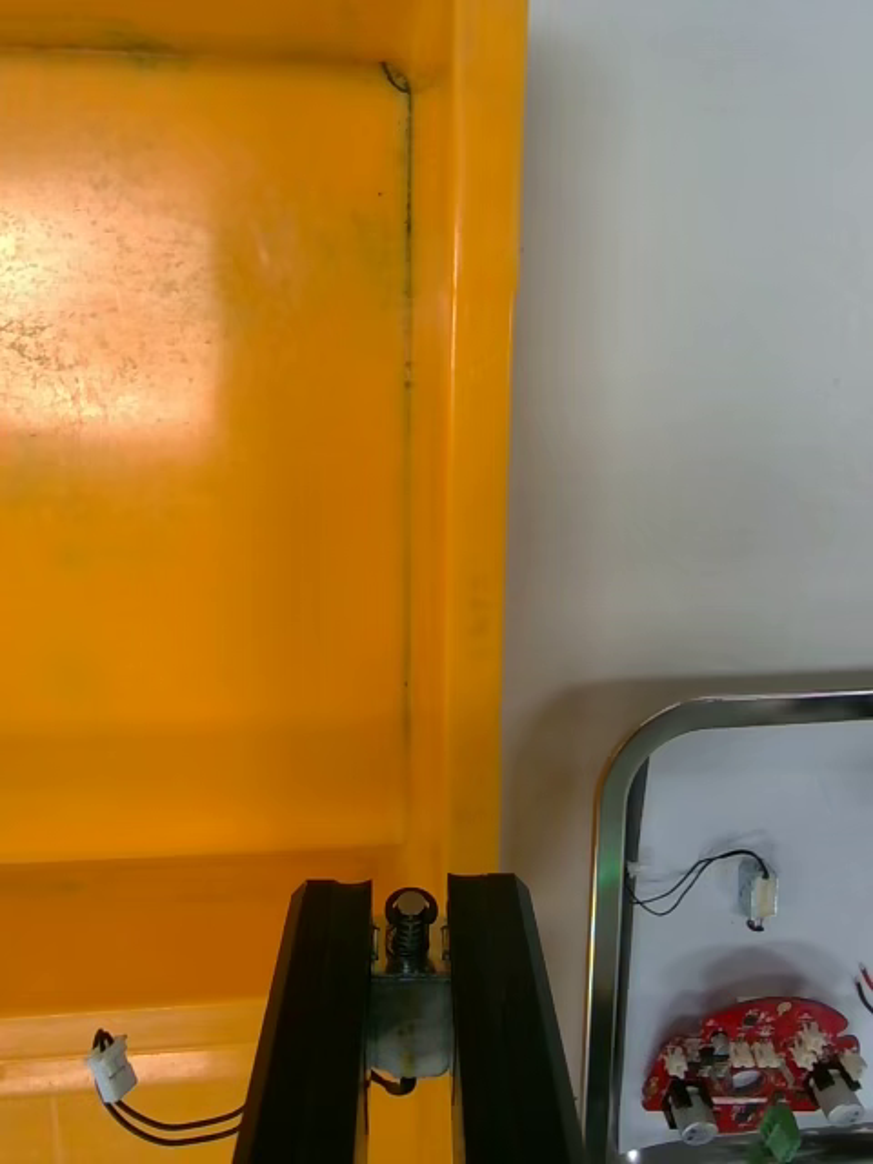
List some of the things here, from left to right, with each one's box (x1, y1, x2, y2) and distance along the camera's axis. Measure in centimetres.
orange plastic bin: [0, 0, 526, 1164], 22.4 cm
metal tray: [582, 686, 873, 1164], 24.8 cm
red circuit board: [642, 997, 858, 1133], 29.3 cm

